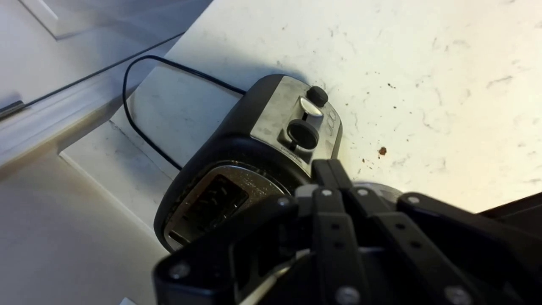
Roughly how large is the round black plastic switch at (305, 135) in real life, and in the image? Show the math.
Physical size ≈ 3.5 cm
Endpoints: (288, 125), (317, 142)
Apparent size = √((317 - 288)² + (142 - 125)²) = 34 px
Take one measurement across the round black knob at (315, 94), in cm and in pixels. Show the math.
Physical size ≈ 2.7 cm
Endpoints: (309, 89), (325, 103)
Apparent size = √((325 - 309)² + (103 - 89)²) = 21 px
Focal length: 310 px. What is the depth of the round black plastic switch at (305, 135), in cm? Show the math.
Distance = focal length · physical size / apparent size = 310 · 3.5 / 34 = 31.9 cm
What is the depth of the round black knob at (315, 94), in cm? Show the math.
Distance = focal length · physical size / apparent size = 310 · 2.7 / 21 = 39.9 cm
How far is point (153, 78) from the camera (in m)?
0.499
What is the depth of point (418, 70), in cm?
39.0
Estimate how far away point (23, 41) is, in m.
0.543
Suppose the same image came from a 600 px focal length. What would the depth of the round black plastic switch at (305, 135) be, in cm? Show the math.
Distance = focal length · physical size / apparent size = 600 · 3.5 / 34 = 61.8 cm
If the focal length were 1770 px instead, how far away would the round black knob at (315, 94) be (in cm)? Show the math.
Distance = focal length · physical size / apparent size = 1770 · 2.7 / 21 = 227.6 cm
